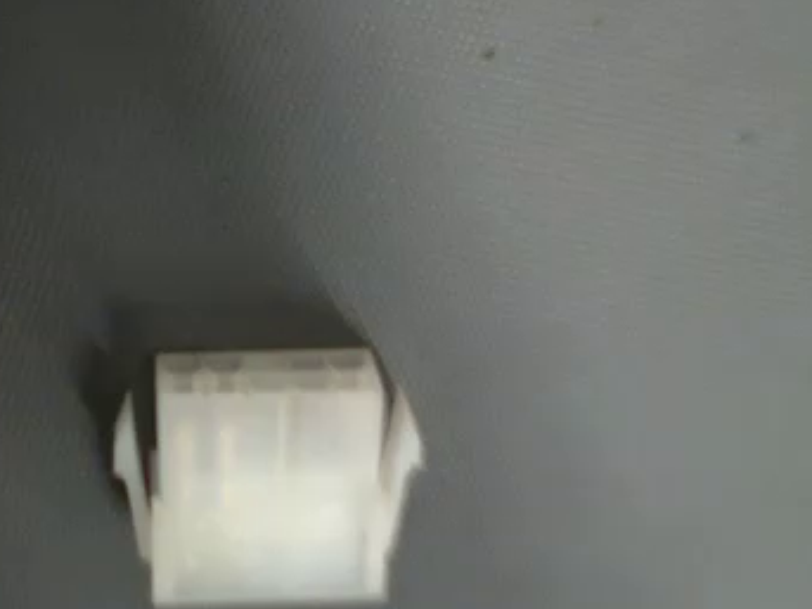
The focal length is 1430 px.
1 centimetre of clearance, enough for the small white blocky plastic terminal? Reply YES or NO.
NO
